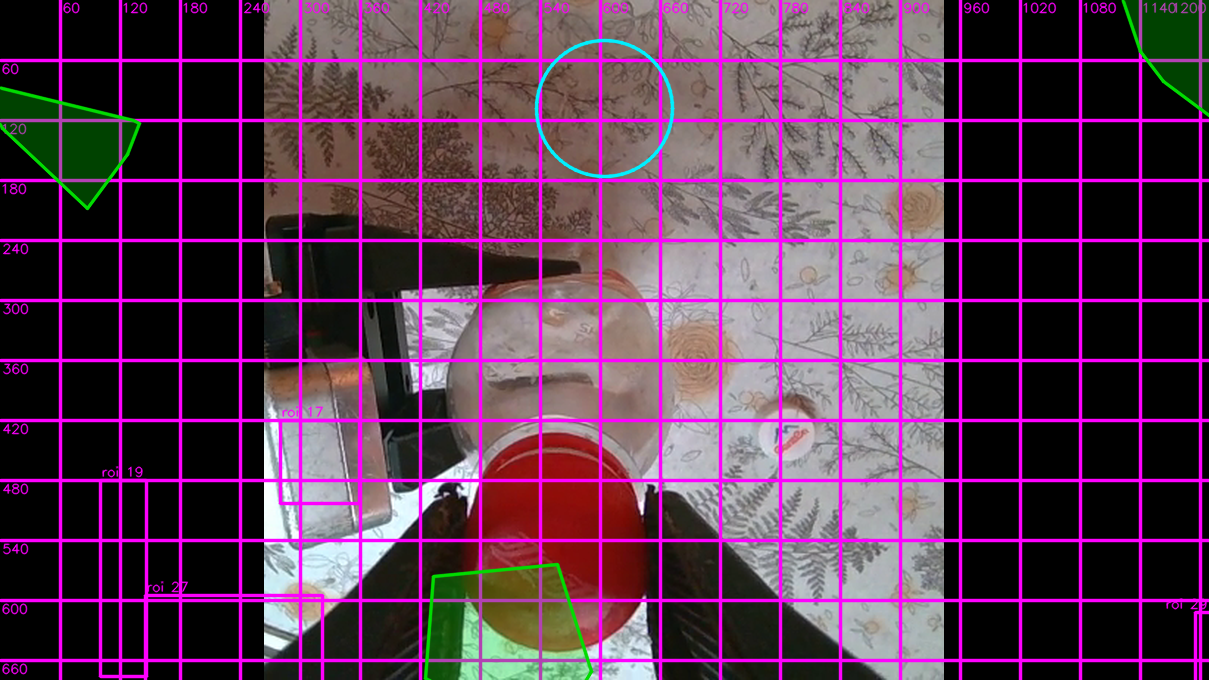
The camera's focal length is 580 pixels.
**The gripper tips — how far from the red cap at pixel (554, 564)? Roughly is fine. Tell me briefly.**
It's 12mm.

